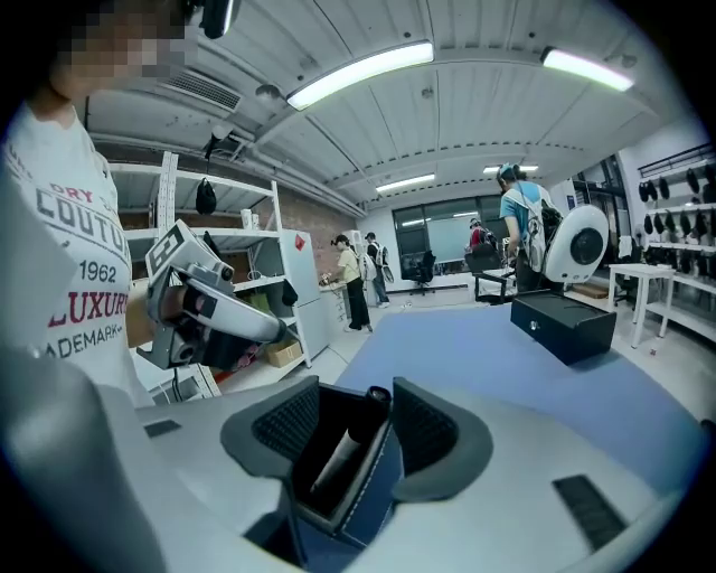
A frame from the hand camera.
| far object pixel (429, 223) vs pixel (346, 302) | pixel (429, 223) |
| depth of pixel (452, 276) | 4.09 meters |
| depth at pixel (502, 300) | 1.54 meters |
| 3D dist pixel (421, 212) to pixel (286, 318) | 4.22 meters |
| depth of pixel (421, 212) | 4.14 meters |
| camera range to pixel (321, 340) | 1.97 meters |
